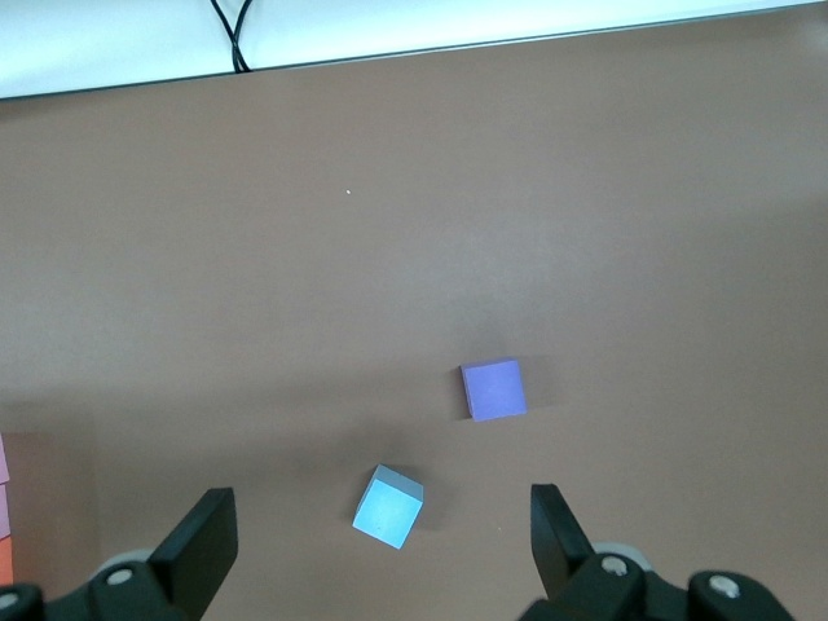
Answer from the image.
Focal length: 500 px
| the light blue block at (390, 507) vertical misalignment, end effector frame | 8 in down. |
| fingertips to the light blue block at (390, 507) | 17 in. |
